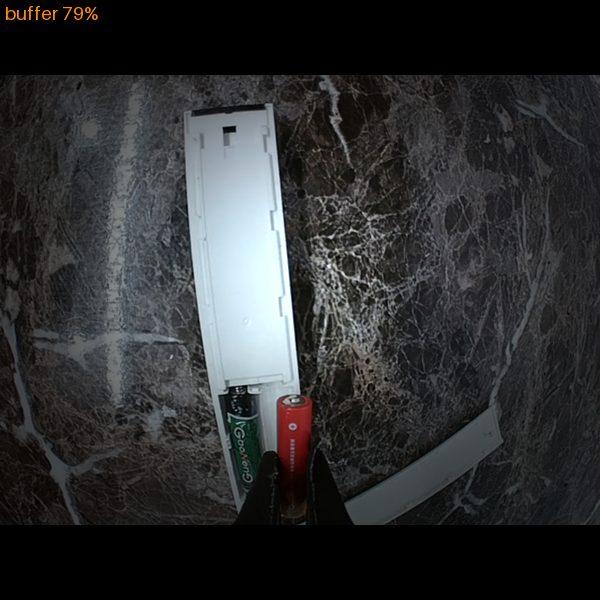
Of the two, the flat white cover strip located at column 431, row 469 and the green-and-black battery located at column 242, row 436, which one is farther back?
The flat white cover strip

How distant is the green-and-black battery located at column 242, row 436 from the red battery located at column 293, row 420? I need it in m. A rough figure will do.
About 0.03 meters

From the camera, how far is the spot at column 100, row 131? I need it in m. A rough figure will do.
About 0.10 meters

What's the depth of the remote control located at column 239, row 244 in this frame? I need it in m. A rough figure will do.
About 0.09 meters

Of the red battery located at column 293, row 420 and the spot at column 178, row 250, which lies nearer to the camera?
The red battery located at column 293, row 420

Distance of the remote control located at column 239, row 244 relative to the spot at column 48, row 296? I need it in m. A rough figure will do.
About 0.09 meters

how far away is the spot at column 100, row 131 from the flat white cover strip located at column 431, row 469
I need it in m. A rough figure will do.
About 0.22 meters

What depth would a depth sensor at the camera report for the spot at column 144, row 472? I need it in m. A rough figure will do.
About 0.12 meters

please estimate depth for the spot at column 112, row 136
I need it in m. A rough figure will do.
About 0.11 meters

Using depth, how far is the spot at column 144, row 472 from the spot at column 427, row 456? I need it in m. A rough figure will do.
About 0.13 meters

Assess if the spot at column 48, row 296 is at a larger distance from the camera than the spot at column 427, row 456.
No

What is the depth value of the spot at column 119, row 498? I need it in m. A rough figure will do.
About 0.12 meters

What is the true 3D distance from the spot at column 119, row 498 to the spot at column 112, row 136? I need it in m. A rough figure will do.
About 0.16 meters

